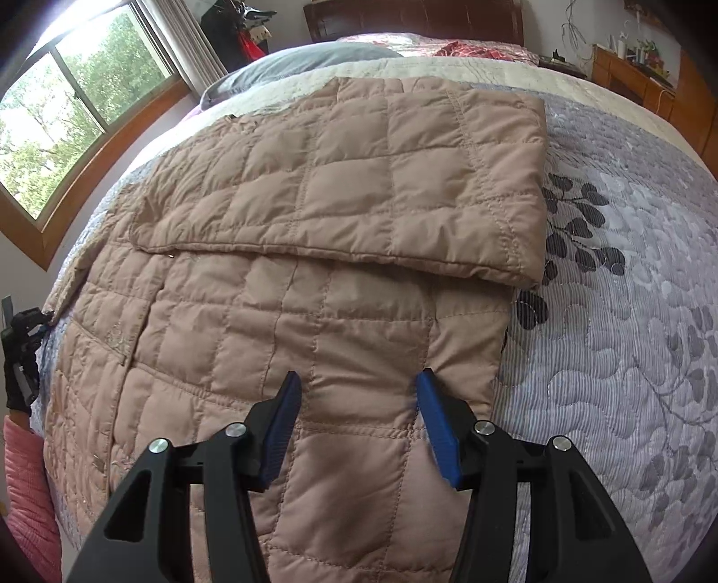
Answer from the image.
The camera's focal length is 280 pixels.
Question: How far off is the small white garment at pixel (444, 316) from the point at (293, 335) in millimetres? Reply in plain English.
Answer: I don't see any small white garment in this image.

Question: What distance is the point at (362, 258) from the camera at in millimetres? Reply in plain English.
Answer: Depth: 127 millimetres.

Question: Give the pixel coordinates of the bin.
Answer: I don't see any bin in this image.

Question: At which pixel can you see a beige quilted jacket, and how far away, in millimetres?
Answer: (313, 250), 135 millimetres

